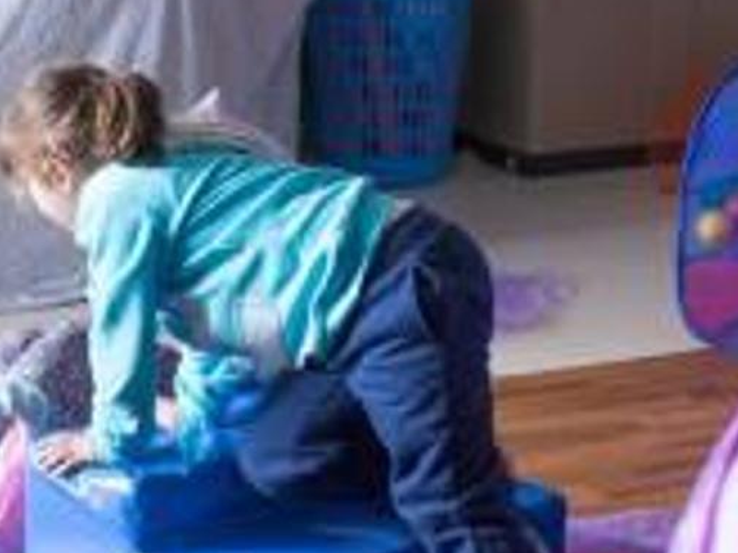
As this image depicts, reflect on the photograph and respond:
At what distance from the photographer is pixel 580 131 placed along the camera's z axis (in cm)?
494

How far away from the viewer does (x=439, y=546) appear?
2119mm

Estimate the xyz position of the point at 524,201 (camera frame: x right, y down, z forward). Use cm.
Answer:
(32, -16, 469)

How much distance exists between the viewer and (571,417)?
331cm

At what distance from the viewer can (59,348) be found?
2.97 meters

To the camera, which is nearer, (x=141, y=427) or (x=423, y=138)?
(x=141, y=427)

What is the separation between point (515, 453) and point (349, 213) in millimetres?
1050

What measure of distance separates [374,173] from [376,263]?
2.64 metres

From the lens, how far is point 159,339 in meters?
2.52

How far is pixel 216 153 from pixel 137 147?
0.09 metres

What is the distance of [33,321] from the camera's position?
12.1 feet

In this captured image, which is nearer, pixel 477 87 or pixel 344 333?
pixel 344 333

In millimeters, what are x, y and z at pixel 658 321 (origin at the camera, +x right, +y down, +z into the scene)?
(487, 77, 3840)

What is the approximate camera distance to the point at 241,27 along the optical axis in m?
4.06

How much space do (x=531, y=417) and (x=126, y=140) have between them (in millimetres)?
1235

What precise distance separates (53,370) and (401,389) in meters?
0.96

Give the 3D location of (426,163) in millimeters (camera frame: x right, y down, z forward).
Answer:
(121, -240, 4783)

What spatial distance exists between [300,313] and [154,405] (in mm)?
220

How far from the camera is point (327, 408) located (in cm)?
222

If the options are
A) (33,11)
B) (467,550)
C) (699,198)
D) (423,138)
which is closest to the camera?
(467,550)

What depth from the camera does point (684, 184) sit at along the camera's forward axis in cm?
283

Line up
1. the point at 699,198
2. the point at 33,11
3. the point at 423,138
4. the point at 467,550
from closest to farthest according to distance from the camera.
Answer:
the point at 467,550
the point at 699,198
the point at 33,11
the point at 423,138

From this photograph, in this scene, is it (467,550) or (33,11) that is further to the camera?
(33,11)
